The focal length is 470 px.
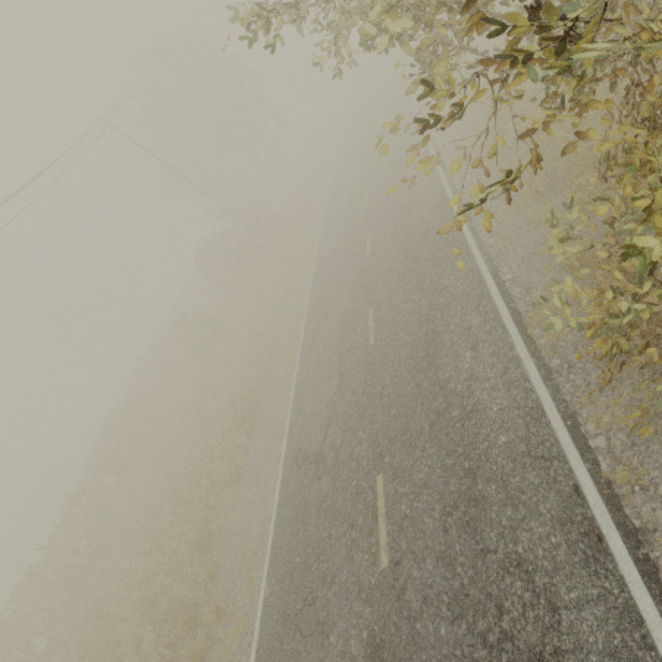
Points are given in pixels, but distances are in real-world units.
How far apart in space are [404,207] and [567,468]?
12185 mm

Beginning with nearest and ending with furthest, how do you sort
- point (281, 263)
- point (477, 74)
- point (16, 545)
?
point (477, 74) < point (281, 263) < point (16, 545)

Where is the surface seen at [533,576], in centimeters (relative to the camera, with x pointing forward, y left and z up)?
(612, -263, -313)

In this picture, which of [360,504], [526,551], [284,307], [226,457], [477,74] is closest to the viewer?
[477,74]

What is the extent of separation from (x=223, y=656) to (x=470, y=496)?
674cm

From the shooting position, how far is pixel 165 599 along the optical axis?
1385cm

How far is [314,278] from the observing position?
20234 mm

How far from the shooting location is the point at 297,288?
2157cm

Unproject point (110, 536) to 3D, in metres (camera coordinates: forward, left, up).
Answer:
(20.60, 8.59, -8.01)

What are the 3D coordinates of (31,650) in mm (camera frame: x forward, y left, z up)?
(20991, 11480, -12291)

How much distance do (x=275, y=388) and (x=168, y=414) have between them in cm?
1045

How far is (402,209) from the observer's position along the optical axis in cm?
1684

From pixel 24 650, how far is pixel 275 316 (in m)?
16.0

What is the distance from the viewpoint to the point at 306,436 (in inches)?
506

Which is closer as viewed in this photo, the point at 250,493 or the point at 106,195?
the point at 250,493

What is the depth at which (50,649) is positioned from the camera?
17963mm

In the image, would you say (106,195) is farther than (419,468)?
Yes

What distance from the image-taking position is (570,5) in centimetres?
248

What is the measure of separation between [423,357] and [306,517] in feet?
14.2

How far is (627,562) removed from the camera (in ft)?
17.7

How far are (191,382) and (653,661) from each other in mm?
23710

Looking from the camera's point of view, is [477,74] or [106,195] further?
[106,195]
